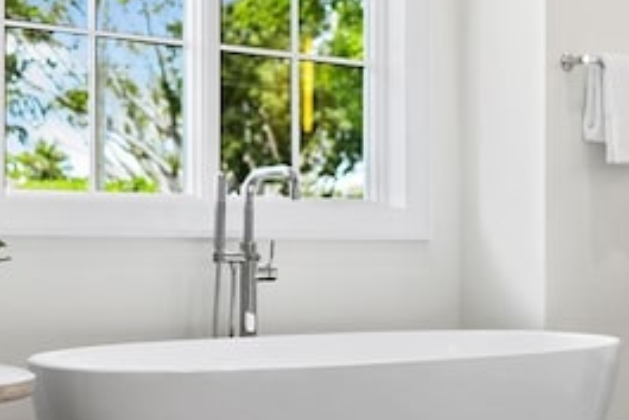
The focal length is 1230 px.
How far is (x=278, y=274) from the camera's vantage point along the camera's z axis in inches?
139

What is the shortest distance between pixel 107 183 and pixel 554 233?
1330mm

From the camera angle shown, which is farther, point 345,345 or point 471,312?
point 471,312

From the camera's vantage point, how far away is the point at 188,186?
3446 millimetres

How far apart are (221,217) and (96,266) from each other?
0.36 meters

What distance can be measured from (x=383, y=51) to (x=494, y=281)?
81 cm

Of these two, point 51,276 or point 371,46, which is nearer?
point 51,276

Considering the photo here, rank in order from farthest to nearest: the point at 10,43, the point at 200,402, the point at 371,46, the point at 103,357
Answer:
the point at 371,46 → the point at 10,43 → the point at 103,357 → the point at 200,402

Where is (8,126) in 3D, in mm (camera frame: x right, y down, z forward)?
(-825, -224, 3320)

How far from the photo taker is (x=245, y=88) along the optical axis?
4788mm

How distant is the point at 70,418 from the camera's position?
2389mm

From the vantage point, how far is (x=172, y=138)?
356 cm

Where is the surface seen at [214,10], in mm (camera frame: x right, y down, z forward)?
(-283, -566, 3486)

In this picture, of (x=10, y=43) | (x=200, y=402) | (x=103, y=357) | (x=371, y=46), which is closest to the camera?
(x=200, y=402)

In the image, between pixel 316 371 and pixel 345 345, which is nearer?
pixel 316 371

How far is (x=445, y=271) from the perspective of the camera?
3.94 m

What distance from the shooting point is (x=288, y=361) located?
3.19 m

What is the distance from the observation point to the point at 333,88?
160 inches

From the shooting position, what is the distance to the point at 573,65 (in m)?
3.72

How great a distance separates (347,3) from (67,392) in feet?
6.72

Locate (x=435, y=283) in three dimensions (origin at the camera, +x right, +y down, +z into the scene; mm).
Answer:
(388, 235, 3913)

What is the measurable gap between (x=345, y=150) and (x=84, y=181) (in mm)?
950

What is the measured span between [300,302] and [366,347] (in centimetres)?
29
